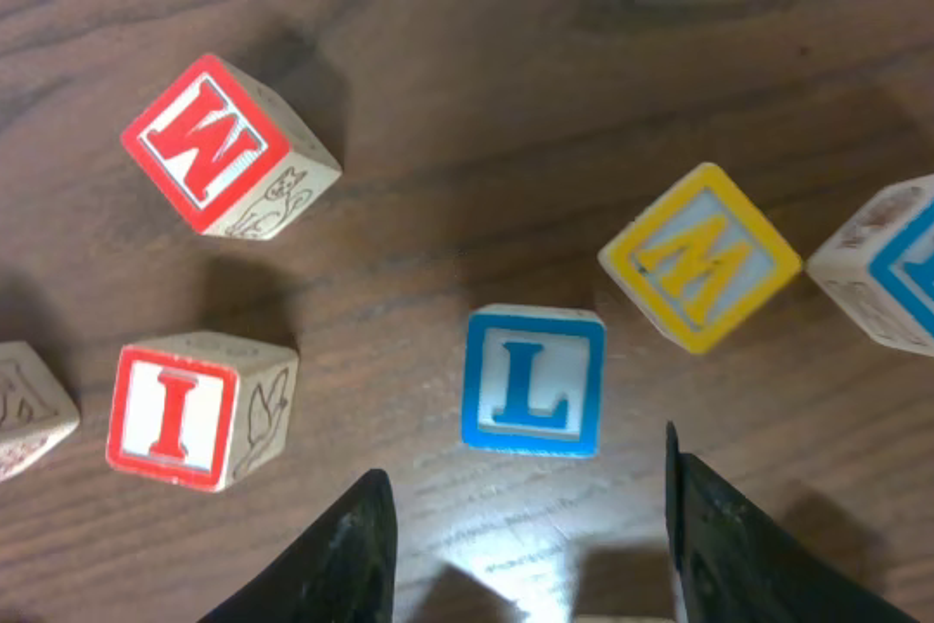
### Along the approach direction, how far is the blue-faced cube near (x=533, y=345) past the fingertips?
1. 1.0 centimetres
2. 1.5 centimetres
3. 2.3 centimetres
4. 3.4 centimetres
4.

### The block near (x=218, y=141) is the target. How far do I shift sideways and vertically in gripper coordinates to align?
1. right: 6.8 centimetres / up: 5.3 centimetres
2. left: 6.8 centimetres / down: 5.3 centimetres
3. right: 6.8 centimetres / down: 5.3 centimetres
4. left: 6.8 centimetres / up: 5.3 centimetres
4.

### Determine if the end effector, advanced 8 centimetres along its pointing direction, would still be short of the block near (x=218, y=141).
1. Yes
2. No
2.

